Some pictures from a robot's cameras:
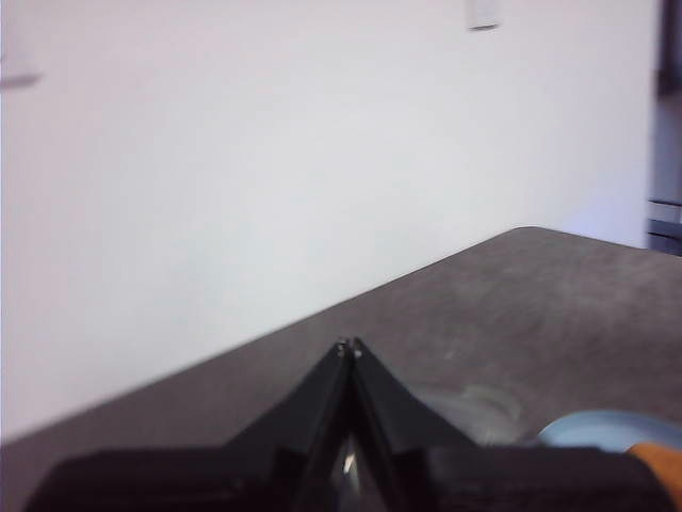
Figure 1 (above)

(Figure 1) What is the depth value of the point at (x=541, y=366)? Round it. 64 cm or so.
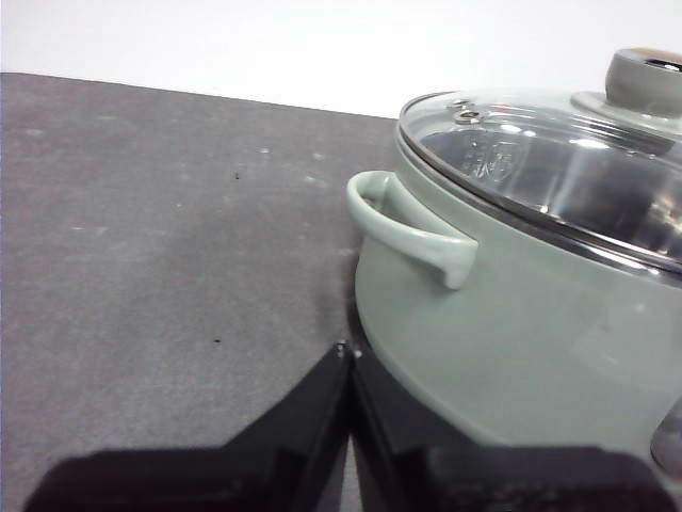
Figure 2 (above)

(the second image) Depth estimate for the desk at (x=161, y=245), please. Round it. About 37 cm from the camera.
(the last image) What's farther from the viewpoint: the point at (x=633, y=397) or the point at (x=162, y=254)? The point at (x=162, y=254) is further away.
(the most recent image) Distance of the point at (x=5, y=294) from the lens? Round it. The camera is 30 cm from the point at (x=5, y=294).
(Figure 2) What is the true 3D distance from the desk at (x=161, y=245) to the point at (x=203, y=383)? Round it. Estimated: 14 cm.
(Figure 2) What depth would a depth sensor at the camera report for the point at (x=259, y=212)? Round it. Roughly 44 cm from the viewpoint.
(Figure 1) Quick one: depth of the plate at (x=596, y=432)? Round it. 52 cm from the camera.
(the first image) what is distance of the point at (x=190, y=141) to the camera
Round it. 69 cm or so.
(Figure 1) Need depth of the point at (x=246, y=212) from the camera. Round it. It's roughly 76 cm from the lens.
